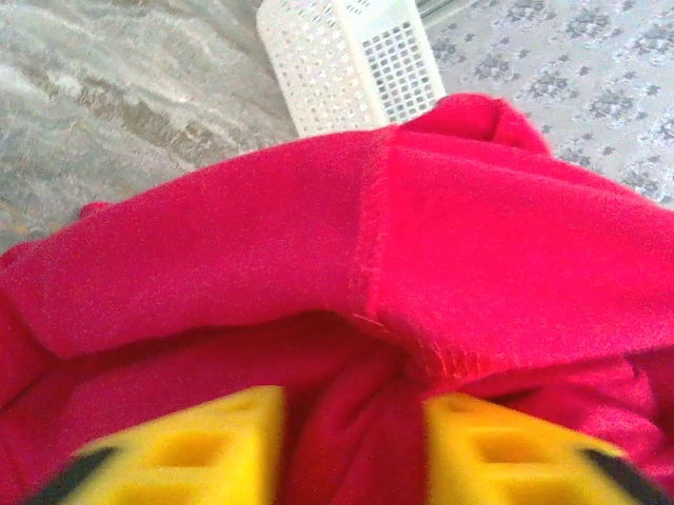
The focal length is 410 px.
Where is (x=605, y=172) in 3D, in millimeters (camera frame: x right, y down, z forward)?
(363, -112, 566)

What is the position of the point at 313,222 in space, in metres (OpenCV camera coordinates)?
(-0.007, -0.007, 0.096)

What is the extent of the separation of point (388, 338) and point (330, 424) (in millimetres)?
22

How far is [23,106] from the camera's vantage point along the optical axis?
0.21m

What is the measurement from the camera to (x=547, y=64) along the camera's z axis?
23.03 inches

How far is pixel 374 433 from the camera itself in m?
0.09

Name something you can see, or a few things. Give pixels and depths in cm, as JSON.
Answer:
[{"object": "basket", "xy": [348, 63], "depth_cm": 33.3}, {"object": "t-shirt", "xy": [474, 242], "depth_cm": 8.7}]

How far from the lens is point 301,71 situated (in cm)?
37.7

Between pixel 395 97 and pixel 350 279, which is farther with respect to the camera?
pixel 395 97

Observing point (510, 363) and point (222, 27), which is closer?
point (510, 363)

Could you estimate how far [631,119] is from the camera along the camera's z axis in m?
0.55

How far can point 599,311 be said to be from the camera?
0.269 feet

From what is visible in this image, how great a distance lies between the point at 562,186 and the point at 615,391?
45mm

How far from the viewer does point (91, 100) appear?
24.0 cm

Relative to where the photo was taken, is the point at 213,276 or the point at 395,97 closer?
the point at 213,276

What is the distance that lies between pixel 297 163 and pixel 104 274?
5.9cm

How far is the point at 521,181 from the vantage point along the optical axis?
0.297 feet

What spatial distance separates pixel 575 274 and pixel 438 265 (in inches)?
1.09
